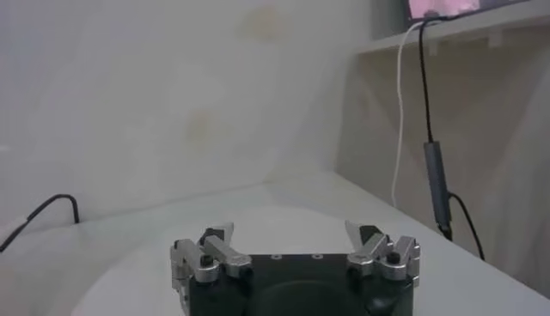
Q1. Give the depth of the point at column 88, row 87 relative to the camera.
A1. Its depth is about 20.0 inches.

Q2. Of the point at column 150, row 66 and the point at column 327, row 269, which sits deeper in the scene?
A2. My answer is the point at column 150, row 66.

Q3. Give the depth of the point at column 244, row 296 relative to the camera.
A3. The depth is 5.2 inches.

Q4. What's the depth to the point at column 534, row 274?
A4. Around 39.2 inches.

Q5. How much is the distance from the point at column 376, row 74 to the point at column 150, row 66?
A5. My estimate is 19.2 inches.

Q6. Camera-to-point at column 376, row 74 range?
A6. The point at column 376, row 74 sits about 26.0 inches away.

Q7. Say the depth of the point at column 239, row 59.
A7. The depth is 22.4 inches.

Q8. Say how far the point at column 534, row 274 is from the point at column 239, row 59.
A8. It's about 48.5 inches.

